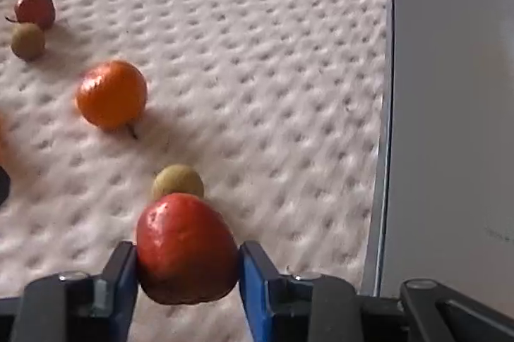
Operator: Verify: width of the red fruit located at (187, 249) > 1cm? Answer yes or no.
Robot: Yes
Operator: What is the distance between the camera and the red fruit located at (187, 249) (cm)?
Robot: About 13cm
